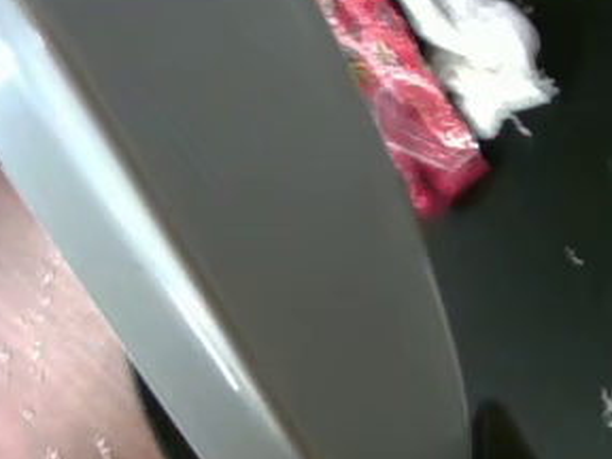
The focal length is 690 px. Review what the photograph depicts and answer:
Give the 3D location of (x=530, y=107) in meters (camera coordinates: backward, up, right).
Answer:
(-0.310, 0.057, 0.105)

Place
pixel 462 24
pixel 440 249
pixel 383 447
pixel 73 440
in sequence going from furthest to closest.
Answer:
pixel 73 440, pixel 440 249, pixel 462 24, pixel 383 447

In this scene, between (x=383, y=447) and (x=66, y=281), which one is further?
(x=66, y=281)

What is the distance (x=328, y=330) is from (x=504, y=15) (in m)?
0.27

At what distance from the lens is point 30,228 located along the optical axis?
0.49m

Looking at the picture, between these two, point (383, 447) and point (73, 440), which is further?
point (73, 440)

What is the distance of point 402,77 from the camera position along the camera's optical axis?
334 mm

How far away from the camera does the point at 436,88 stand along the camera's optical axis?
0.32m

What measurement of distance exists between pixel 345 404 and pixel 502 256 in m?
0.27

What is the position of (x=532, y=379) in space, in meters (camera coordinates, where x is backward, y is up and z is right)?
(-0.316, -0.070, 0.106)

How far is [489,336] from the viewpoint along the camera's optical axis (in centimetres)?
32.6

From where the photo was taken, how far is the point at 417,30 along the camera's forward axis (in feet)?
1.07

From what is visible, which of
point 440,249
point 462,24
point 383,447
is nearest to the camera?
point 383,447

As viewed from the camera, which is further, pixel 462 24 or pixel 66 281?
pixel 66 281

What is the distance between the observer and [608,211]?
0.967 ft

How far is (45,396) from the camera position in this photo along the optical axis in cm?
48.9

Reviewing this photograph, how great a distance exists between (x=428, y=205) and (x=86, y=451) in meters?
0.28

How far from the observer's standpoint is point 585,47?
0.972 feet

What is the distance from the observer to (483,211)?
32.5cm

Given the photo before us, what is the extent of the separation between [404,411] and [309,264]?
2.0cm

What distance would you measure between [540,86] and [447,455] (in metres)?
0.26

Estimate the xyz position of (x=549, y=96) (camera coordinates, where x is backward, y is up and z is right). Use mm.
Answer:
(-305, 61, 113)
